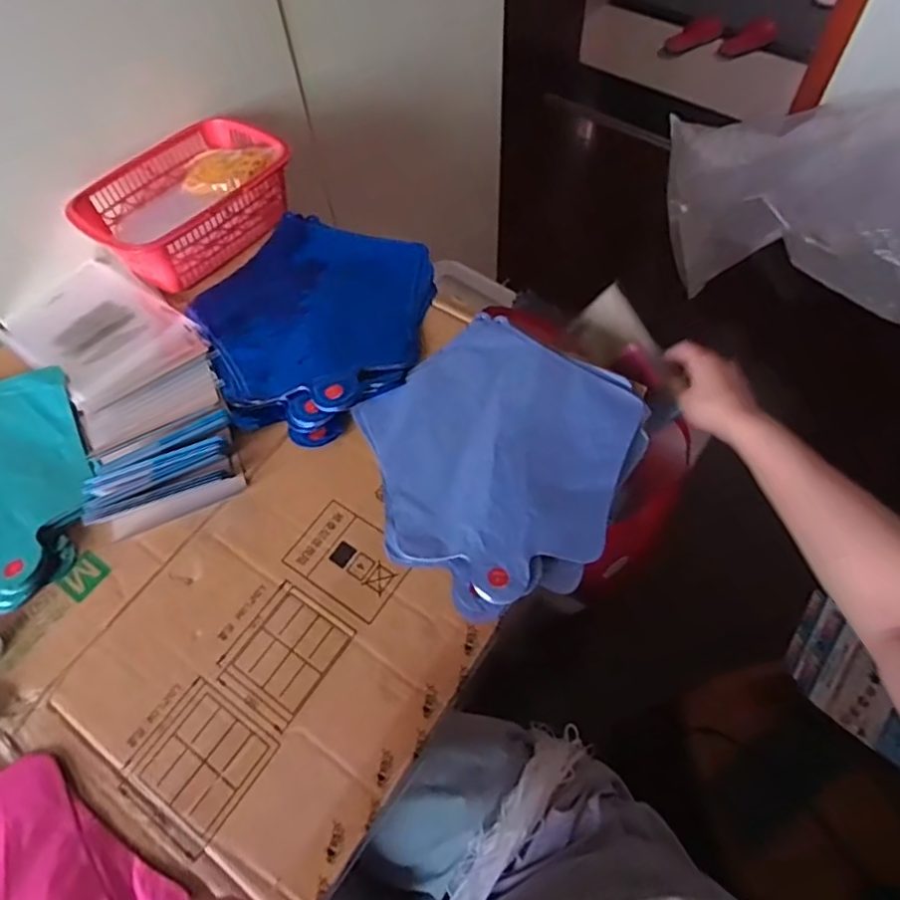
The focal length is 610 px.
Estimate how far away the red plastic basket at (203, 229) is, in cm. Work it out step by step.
Endpoints: (115, 255), (284, 142)
Physical size ≈ 22.0 cm
Size in the image = √((284 - 115)² + (255 - 142)²) = 203 px
Distance from the camera = focal length × physical size / size in the image = 610 × 22.0 / 203 = 66.1 cm
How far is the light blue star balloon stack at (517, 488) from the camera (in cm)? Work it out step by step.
Endpoints: (633, 387), (457, 610)
Physical size ≈ 24.3 cm
Size in the image = √((633 - 457)² + (610 - 387)²) = 284 px
Distance from the camera = focal length × physical size / size in the image = 610 × 24.3 / 284 = 52.2 cm
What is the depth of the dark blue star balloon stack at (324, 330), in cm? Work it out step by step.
Endpoints: (235, 426), (426, 247)
Physical size ≈ 26.5 cm
Size in the image = √((426 - 235)² + (426 - 247)²) = 262 px
Distance from the camera = focal length × physical size / size in the image = 610 × 26.5 / 262 = 61.7 cm
